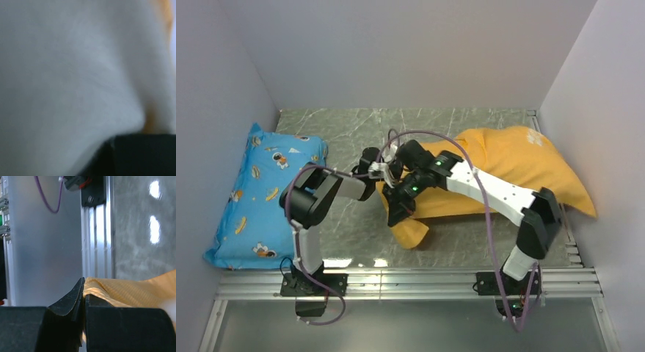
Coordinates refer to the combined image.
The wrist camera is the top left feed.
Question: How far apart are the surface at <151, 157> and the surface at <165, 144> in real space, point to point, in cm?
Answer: 0.5 centimetres

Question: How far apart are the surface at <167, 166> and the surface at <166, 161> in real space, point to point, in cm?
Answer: 0.1 centimetres

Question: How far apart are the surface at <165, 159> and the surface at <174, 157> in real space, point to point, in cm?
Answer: 0.2 centimetres

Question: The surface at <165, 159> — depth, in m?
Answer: 0.030 metres

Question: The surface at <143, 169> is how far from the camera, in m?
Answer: 0.032 metres

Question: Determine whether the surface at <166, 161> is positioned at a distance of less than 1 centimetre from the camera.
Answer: no

